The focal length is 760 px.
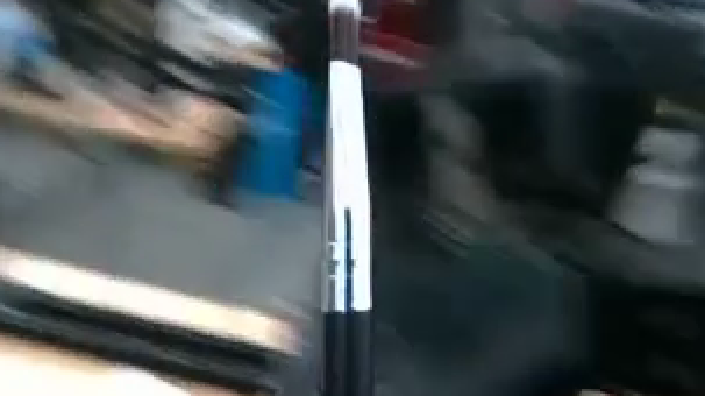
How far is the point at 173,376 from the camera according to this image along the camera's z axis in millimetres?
658

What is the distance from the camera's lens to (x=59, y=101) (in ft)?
6.489

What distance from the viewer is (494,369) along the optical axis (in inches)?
8.29

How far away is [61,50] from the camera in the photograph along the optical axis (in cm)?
213.8

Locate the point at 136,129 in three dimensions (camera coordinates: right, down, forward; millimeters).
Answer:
(-553, -173, 1901)

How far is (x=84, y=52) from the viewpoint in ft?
6.948

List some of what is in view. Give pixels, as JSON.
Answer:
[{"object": "thin brush", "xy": [340, 217]}]

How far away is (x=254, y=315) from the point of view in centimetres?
80.2

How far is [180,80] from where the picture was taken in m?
2.082

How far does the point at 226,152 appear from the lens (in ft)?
7.297
